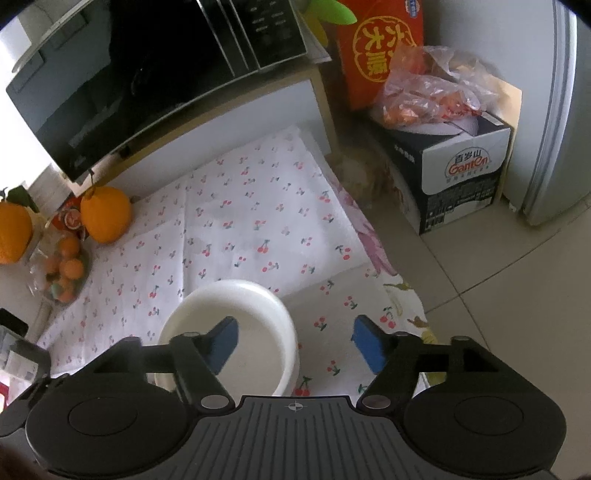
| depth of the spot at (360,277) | 9 in |
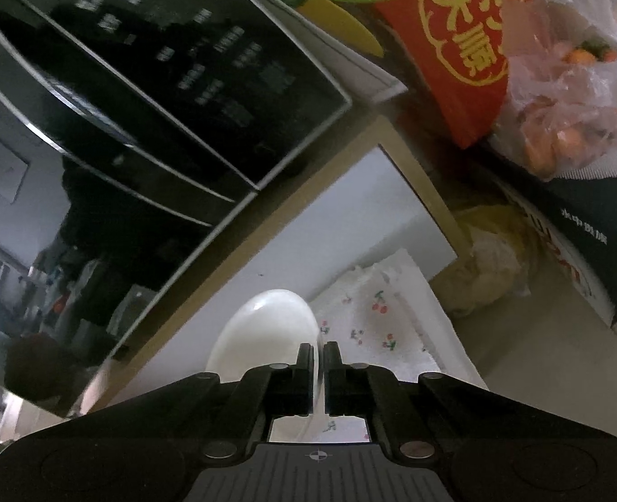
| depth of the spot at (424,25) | 11 in |
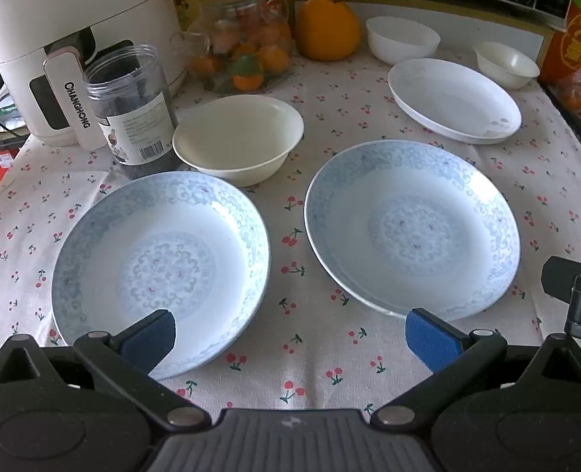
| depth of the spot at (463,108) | 16 in |
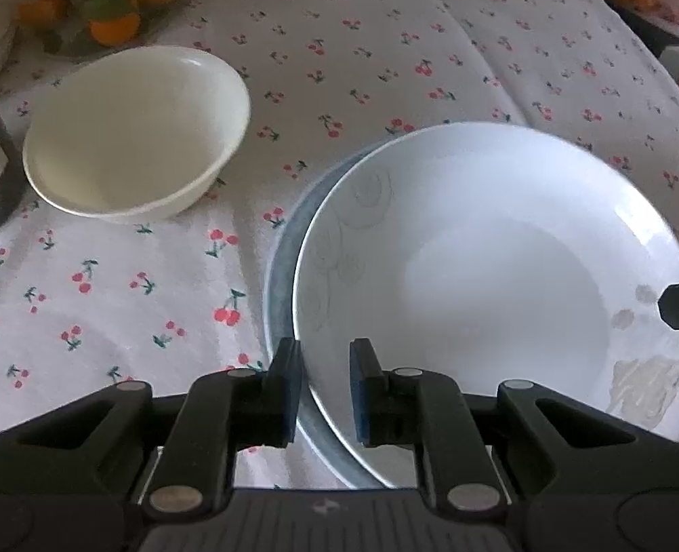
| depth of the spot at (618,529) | 2 in |
